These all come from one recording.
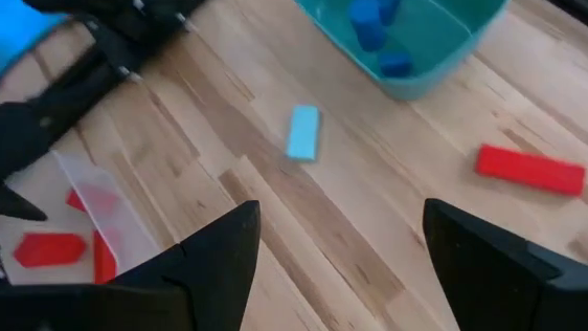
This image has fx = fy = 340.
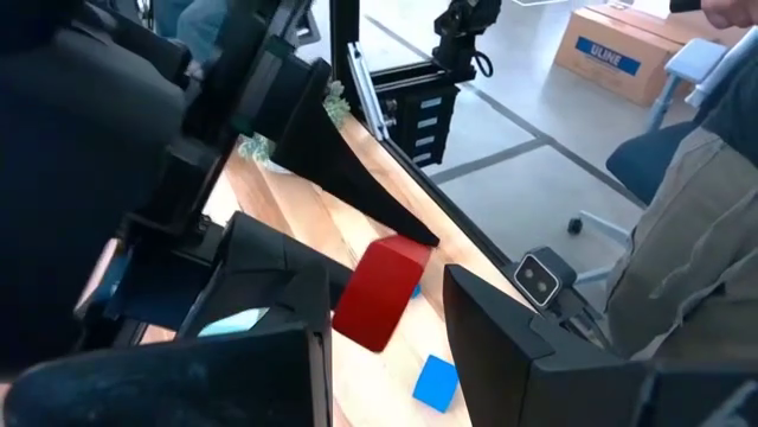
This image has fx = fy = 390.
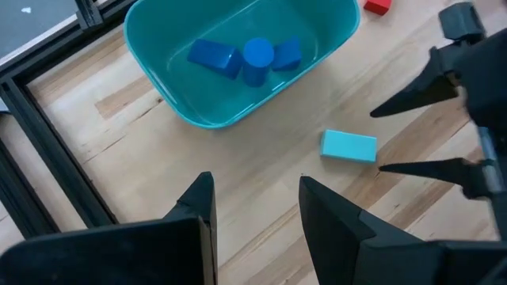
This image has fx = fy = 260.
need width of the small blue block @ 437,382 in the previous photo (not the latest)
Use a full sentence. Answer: The physical width of the small blue block @ 437,382 in the previous photo (not the latest) comes out to 3.2 centimetres.
